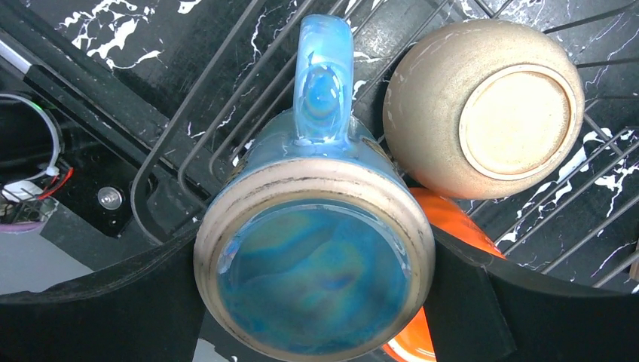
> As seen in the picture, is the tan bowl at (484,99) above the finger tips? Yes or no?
yes
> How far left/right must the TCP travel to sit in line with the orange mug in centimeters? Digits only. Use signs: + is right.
+4.9
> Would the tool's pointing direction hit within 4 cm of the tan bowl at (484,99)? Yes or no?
no
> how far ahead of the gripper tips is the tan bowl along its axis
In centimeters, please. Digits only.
5.1
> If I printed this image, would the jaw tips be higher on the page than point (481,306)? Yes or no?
yes
